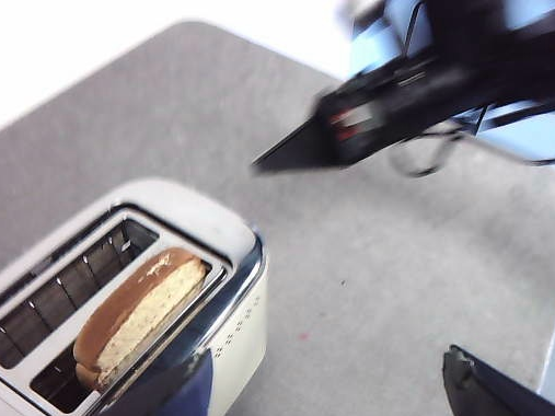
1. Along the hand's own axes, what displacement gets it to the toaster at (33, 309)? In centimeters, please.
22.1 centimeters left, 9.1 centimeters down, 22.2 centimeters forward.
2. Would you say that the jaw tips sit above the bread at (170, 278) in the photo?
Nope.
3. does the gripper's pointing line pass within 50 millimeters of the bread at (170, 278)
Nope.
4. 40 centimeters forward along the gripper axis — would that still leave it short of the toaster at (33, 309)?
Nope.
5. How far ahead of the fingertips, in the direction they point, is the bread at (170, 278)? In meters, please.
0.190 meters.
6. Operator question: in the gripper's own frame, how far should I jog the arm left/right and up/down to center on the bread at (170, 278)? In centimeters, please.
10.6 centimeters left, 5.3 centimeters down.
